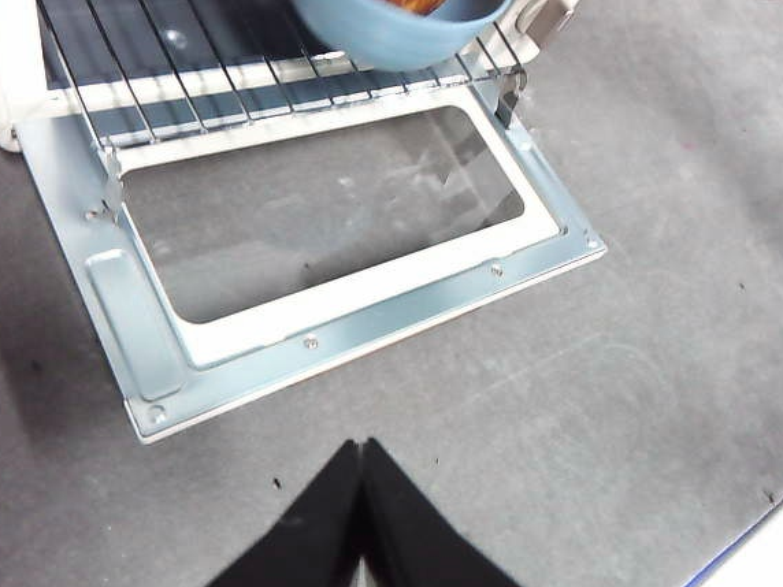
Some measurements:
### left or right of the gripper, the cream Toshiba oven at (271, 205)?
left

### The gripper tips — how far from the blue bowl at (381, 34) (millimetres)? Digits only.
244

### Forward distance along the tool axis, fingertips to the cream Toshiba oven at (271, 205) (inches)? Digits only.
10.5

